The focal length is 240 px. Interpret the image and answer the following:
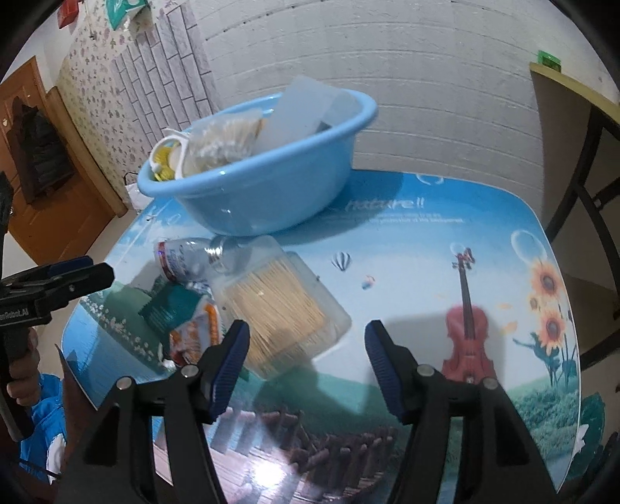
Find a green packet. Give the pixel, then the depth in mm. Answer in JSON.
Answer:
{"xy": [171, 306], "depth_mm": 178}

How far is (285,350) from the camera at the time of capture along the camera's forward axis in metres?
0.141

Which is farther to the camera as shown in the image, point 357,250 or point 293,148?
point 357,250

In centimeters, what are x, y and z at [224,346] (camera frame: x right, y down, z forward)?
(-3.4, 3.5, 9.0)

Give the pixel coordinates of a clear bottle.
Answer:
(186, 256)

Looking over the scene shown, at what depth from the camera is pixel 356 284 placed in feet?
0.564

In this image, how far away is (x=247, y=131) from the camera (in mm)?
193

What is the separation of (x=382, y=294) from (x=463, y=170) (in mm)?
583

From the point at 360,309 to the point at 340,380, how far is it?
0.165 feet

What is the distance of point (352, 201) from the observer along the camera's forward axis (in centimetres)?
23.5

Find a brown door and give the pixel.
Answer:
(61, 216)

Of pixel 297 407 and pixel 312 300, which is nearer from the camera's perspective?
pixel 297 407

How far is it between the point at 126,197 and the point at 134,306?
193.0 centimetres

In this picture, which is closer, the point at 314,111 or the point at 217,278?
the point at 314,111

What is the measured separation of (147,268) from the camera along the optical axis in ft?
0.763

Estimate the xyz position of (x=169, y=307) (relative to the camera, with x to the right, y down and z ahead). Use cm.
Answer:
(-11.9, 3.9, 17.8)

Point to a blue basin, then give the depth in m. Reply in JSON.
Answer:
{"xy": [271, 194], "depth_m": 0.169}

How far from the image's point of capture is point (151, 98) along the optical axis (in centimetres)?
66.1

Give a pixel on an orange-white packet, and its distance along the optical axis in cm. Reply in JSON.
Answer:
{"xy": [198, 330], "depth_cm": 12.8}

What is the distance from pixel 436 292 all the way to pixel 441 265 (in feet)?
0.087

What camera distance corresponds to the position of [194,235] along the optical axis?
0.251 metres

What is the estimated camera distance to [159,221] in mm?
296
